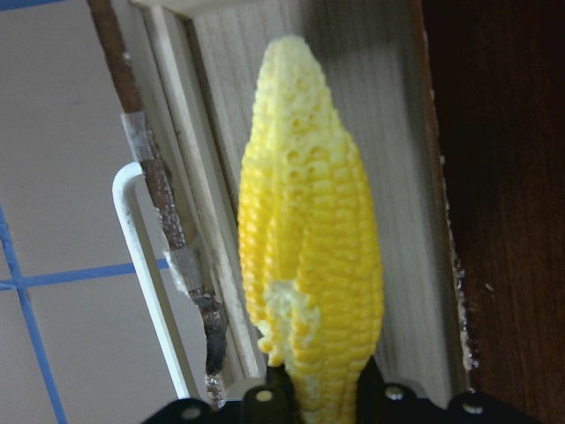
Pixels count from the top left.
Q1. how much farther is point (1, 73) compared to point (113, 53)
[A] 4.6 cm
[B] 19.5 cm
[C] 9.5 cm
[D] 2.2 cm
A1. B

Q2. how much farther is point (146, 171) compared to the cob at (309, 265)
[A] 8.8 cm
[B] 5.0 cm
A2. B

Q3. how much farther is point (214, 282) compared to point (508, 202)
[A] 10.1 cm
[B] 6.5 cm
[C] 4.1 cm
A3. C

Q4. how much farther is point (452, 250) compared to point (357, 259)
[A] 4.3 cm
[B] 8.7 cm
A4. A

